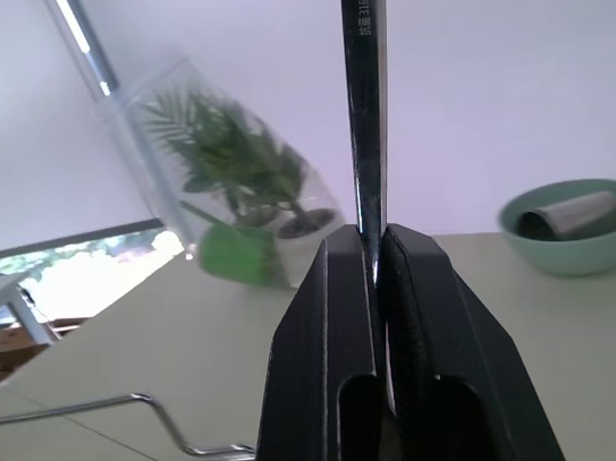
Quick one: depth of point [294, 228], in cm? Answer in JSON.
Answer:
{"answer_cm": 59.7}
Say how far point [294, 228] is from point [329, 273]. Answer in cm. Answer in JSON.
Answer:
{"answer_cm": 52.0}
is the camera less than 73 cm away from point [129, 452]
Answer in JSON.
Answer:
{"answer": true}
what's the real distance point [129, 452] to point [364, 57]
Answer in cm. Answer in JSON.
Answer:
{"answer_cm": 46.7}
What's the range from the camera to point [329, 273], in cm? Answer in JSON.
Answer:
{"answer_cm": 7.7}
If I'm looking through this camera, how far away is point [364, 32], in cm? Answer in JSON.
Answer:
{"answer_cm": 8.4}
what is distance of point [379, 9] to the camera
Answer in cm. Answer in JSON.
Answer:
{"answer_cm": 8.3}
